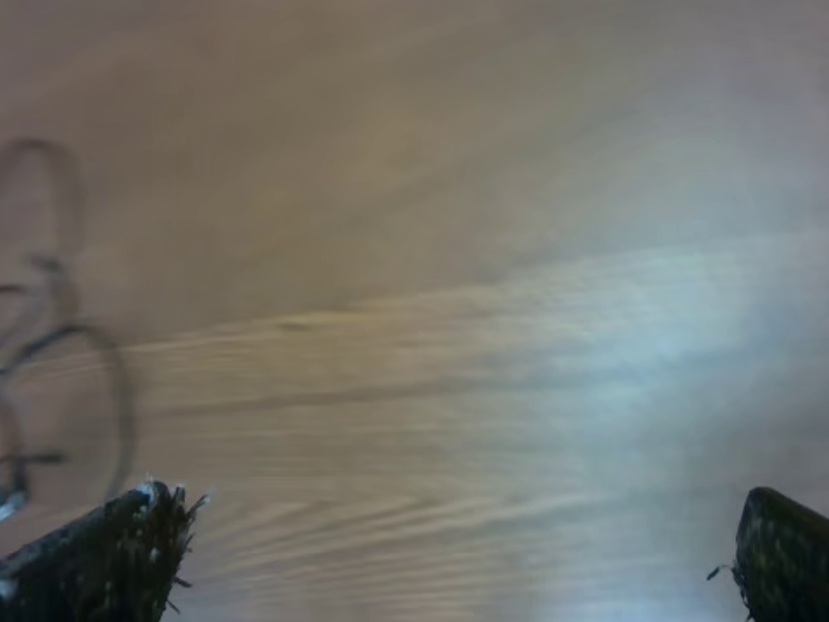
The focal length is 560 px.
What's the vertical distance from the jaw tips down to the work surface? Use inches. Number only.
13
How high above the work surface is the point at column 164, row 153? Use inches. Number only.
0
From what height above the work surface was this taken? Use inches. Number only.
16
